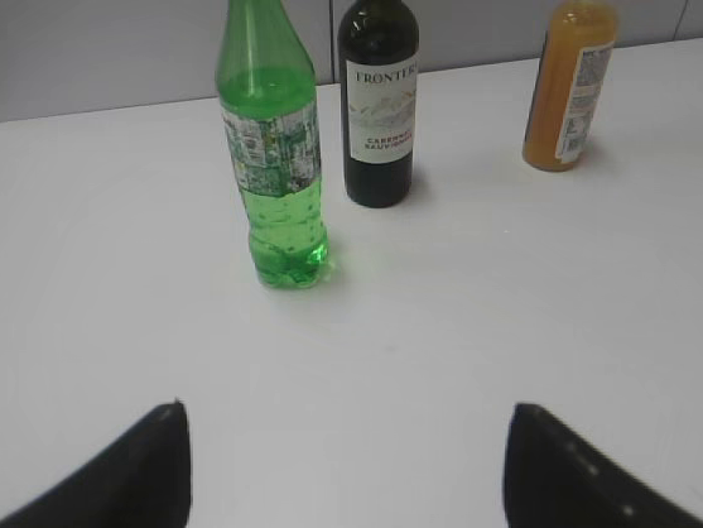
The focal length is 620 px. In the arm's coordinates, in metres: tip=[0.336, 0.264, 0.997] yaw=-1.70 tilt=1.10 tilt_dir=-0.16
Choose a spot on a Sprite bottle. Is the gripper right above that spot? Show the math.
Sprite bottle: pixel (274, 152)
Spot straight below the gripper: below the image
Error right in the image ≈ -0.036 m
Error up in the image ≈ 0.270 m
Image right, in the arm's axes = (cos(yaw), sin(yaw)) = (cos(-1.70), sin(-1.70)) = (-0.129, -0.992)
Image up, in the arm's axes = (-sin(yaw), cos(yaw)) = (0.992, -0.129)
Move = error right · image right + error up · image up = -0.036 · (-0.129, -0.992) + 0.270 · (0.992, -0.129) = (0.272, 0.001) m
New position = tip + move = (0.336, 0.264) + (0.272, 0.001) = (0.608, 0.265) m
Distance to move = √(0.272² + 0.001²) = 0.272 m
Lined up (within 0.02 m)? 0.272 ≥ 0.02, so no
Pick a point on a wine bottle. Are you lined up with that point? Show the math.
Wine bottle: pixel (378, 106)
Spot straight below the gripper: below the image
Error right in the image ≈ 0.036 m
Error up in the image ≈ 0.365 m
Image right, in the arm's axes = (cos(yaw), sin(yaw)) = (cos(-1.70), sin(-1.70)) = (-0.129, -0.992)
Image up, in the arm's axes = (-sin(yaw), cos(yaw)) = (0.992, -0.129)
Move = error right · image right + error up · image up = 0.036 · (-0.129, -0.992) + 0.365 · (0.992, -0.129) = (0.357, -0.083) m
New position = tip + move = (0.336, 0.264) + (0.357, -0.083) = (0.693, 0.181) m
Distance to move = √(0.357² + (-0.083)²) = 0.367 m
Lined up (within 0.02 m)? 0.367 ≥ 0.02, so no
